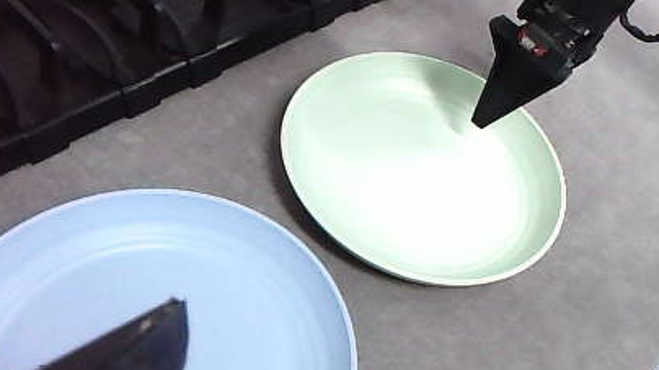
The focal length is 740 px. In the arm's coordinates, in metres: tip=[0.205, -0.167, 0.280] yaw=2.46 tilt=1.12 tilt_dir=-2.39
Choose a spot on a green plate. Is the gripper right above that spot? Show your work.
Green plate: pixel (392, 171)
Where the gripper would land: below the picture
Gap right in the picture ≈ 0.039 m
Gap up in the picture ≈ 0.275 m
Picture right, in the arm's axes = (cos(yaw), sin(yaw)) = (cos(2.46), sin(2.46)) = (-0.777, 0.630)
Picture up, in the arm's axes = (-sin(yaw), cos(yaw)) = (-0.630, -0.777)
Move = gap right × picture right + gap up × picture up = 0.039 × (-0.777, 0.630) + 0.275 × (-0.630, -0.777) = (-0.204, -0.189) m
Target = tip + move = (0.205, -0.167) + (-0.204, -0.189) = (0.001, -0.356) m
Distance to move = √((-0.204)² + (-0.189)²) = 0.278 m
Lined up (within 0.02 m)? 0.278 ≥ 0.02, so no
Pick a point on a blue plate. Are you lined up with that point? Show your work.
Blue plate: pixel (238, 365)
Where the gripper would land: below the picture
Gap right in the picture ≈ -0.036 m
Gap up in the picture ≈ 0.119 m
Picture right, in the arm's axes = (cos(yaw), sin(yaw)) = (cos(2.46), sin(2.46)) = (-0.777, 0.630)
Picture up, in the arm's axes = (-sin(yaw), cos(yaw)) = (-0.630, -0.777)
Move = gap right × picture right + gap up × picture up = -0.036 × (-0.777, 0.630) + 0.119 × (-0.630, -0.777) = (-0.047, -0.115) m
Target = tip + move = (0.205, -0.167) + (-0.047, -0.115) = (0.158, -0.282) m
Distance to move = √((-0.047)² + (-0.115)²) = 0.124 m
Lined up (within 0.02 m)? 0.124 ≥ 0.02, so no
